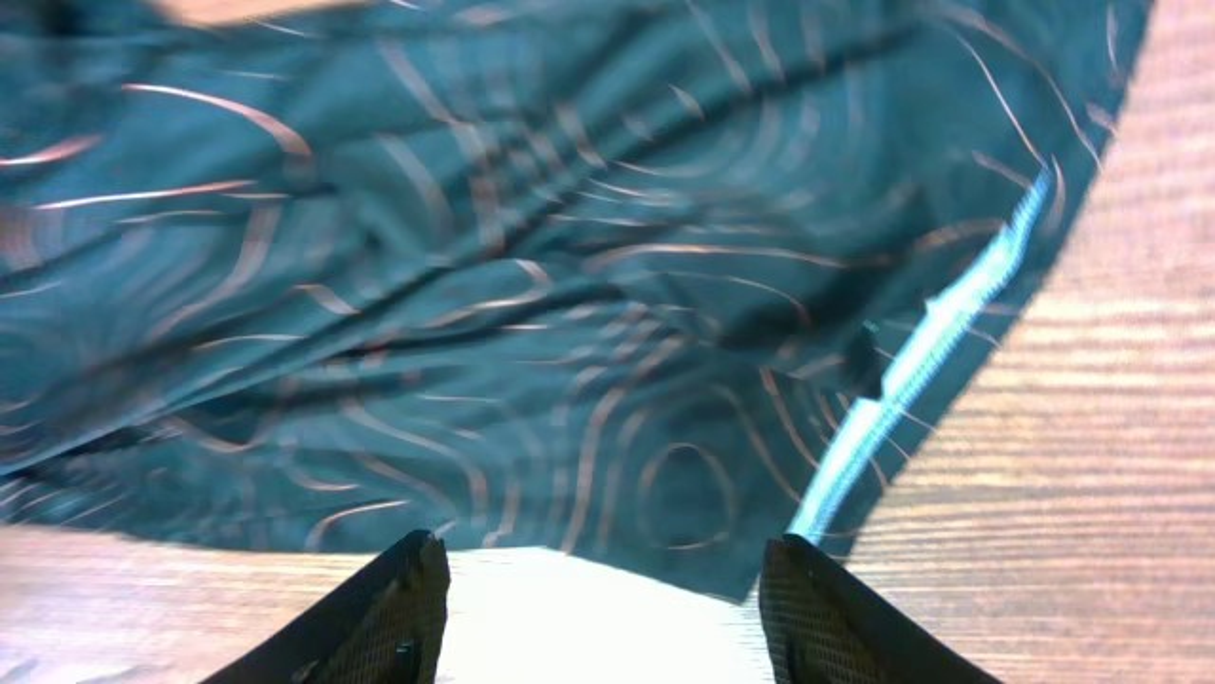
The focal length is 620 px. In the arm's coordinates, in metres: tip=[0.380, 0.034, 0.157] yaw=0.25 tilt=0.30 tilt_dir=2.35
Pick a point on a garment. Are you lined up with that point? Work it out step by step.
Garment: at (475, 268)
Where the gripper would land: (667, 358)
Error right in the image ≈ -0.083 m
Error up in the image ≈ 0.037 m
Image right, in the arm's axes = (cos(yaw), sin(yaw)) = (cos(0.25), sin(0.25)) = (0.969, 0.247)
Image up, in the arm's axes = (-sin(yaw), cos(yaw)) = (-0.247, 0.969)
Move = error right × image right + error up × image up = -0.083 × (0.969, 0.247) + 0.037 × (-0.247, 0.969) = (-0.090, 0.015) m
Target = tip + move = (0.380, 0.034) + (-0.090, 0.015) = (0.290, 0.049) m
Distance to move = √((-0.090)² + 0.015²) = 0.091 m
Lined up (within 0.02 m)? 0.091 ≥ 0.02, so no
